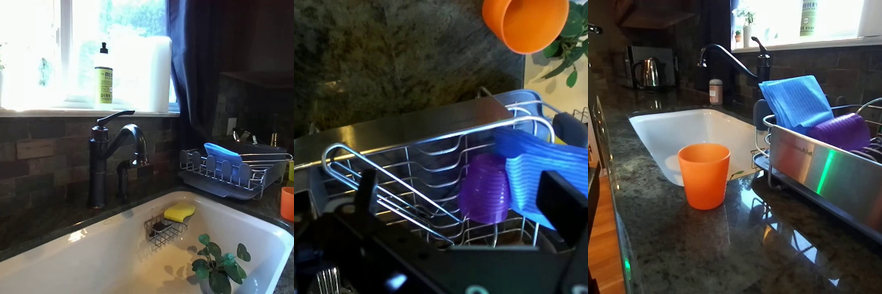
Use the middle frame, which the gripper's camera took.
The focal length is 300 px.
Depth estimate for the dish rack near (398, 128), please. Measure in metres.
approx. 0.367 m

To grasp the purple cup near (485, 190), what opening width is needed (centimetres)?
approx. 7.1 cm

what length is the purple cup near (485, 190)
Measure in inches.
approx. 4.0 in

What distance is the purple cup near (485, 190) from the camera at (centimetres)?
approx. 42.3 cm

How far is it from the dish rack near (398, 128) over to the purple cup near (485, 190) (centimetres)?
approx. 15.8 cm

